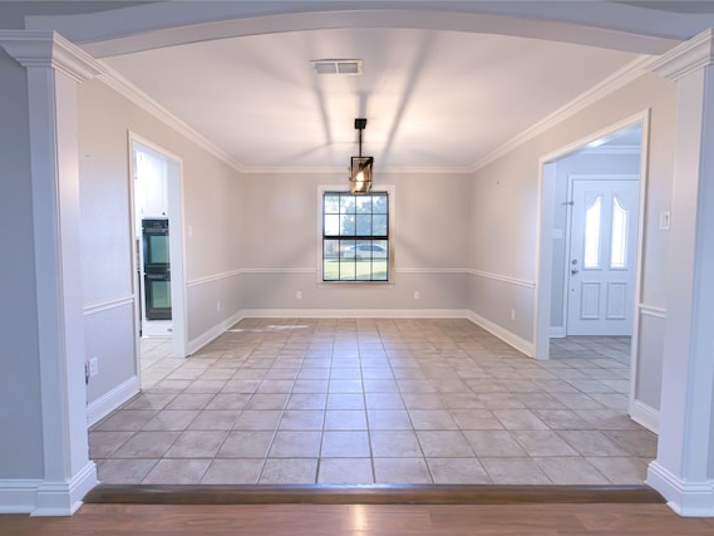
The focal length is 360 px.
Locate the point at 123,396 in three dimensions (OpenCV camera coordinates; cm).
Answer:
(-183, 100, 278)

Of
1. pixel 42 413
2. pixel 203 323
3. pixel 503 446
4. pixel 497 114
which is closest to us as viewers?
pixel 42 413

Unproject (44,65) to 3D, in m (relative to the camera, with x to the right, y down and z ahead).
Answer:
(-1.33, -0.86, 1.50)

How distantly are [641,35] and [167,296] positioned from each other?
515cm

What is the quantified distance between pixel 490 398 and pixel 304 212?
4.08m

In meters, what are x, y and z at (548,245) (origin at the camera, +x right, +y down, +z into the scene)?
(2.02, -0.24, 3.90)

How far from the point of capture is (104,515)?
1604mm

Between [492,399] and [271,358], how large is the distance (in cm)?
223

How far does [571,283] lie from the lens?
4947 millimetres

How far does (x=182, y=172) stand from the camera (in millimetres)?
3745

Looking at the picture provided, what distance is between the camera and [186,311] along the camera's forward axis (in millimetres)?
3896

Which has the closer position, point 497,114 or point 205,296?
point 497,114

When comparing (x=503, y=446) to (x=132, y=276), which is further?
(x=132, y=276)

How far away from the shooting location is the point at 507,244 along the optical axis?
470 centimetres

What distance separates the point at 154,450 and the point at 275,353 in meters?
1.97

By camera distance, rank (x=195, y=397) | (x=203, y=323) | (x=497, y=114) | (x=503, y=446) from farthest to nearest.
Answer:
(x=203, y=323) → (x=497, y=114) → (x=195, y=397) → (x=503, y=446)

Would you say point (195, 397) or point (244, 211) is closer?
point (195, 397)

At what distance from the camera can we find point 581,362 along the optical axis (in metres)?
3.93

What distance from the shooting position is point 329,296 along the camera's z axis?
606 cm

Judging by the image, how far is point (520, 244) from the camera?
14.3ft

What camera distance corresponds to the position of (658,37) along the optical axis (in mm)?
1631

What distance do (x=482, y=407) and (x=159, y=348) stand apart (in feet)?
11.9

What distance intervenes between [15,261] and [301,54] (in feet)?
6.36
